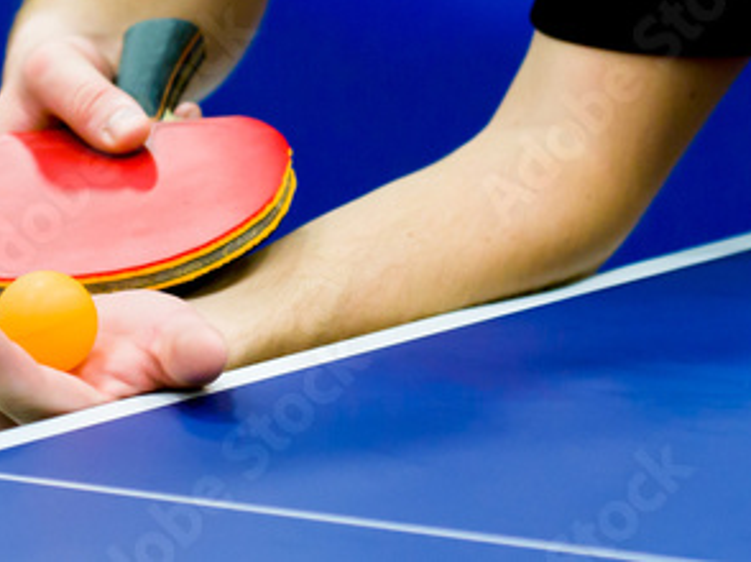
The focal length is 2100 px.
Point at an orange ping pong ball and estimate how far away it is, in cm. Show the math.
Position in the image: (49, 318)
Opposite edges: (8, 284), (90, 351)
Size in the image = sqrt((90 - 8)^2 + (351 - 284)^2) = 106 px
True size ≈ 4.0 cm
Depth = focal length * true size / size in the image = 2100 * 4.0 / 106 = 79.2 cm
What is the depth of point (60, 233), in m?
0.901
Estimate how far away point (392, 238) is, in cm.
93.8
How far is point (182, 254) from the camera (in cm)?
87.2
